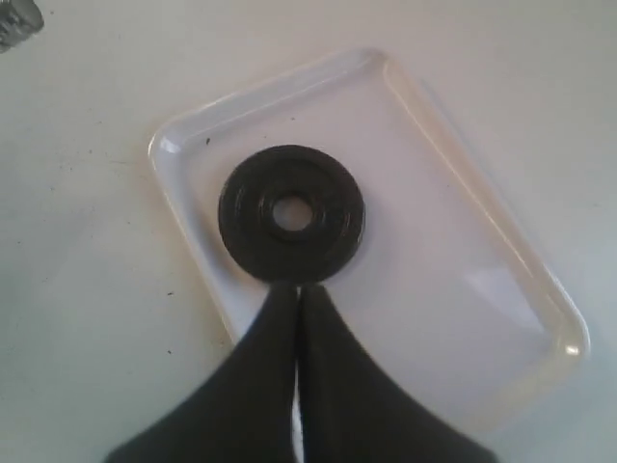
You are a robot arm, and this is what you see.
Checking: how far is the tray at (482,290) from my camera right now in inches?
11.2

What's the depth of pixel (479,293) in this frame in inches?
11.1

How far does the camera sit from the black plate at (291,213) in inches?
11.5

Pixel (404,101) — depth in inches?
12.9

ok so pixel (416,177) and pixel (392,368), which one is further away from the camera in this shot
pixel (416,177)

